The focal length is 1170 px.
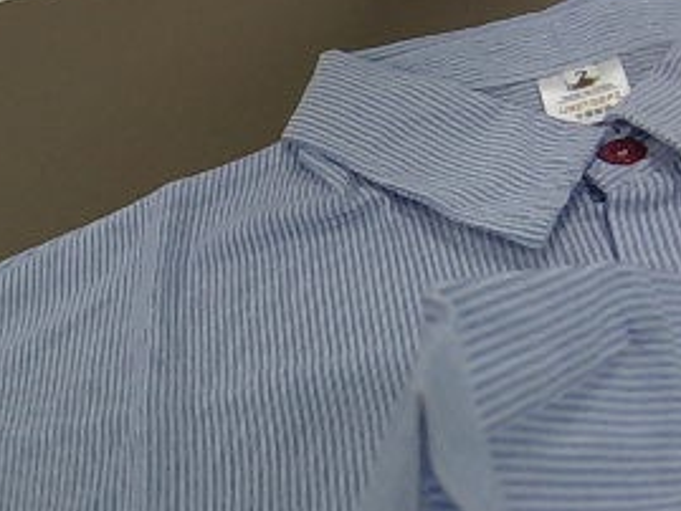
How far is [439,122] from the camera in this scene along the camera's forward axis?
15.40 inches

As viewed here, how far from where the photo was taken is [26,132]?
1.479 feet

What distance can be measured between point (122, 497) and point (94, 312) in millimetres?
74

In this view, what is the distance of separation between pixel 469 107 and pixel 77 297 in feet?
0.470

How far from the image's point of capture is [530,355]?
11.64 inches

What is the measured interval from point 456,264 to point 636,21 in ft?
0.358

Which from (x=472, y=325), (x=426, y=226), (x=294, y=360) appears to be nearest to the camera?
(x=472, y=325)

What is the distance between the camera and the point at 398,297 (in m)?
0.349

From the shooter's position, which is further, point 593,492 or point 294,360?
point 294,360

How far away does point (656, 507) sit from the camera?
10.83 inches

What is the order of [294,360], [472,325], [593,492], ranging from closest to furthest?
[593,492] → [472,325] → [294,360]

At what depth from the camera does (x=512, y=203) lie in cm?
35.9

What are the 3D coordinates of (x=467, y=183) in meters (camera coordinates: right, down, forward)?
(0.038, -0.022, 0.371)

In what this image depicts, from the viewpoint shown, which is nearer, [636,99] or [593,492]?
[593,492]

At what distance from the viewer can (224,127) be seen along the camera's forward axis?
42.2cm

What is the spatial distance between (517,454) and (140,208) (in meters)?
0.175

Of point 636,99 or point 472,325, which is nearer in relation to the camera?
point 472,325

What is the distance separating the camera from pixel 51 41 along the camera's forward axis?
1.606ft

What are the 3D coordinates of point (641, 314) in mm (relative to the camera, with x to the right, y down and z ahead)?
(75, 15, 310)

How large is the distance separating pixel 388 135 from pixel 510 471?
147 mm

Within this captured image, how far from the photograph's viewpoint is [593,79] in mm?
388

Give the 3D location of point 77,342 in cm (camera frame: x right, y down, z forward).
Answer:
(-8.4, 2.8, 36.9)

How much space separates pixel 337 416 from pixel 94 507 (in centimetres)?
7.3
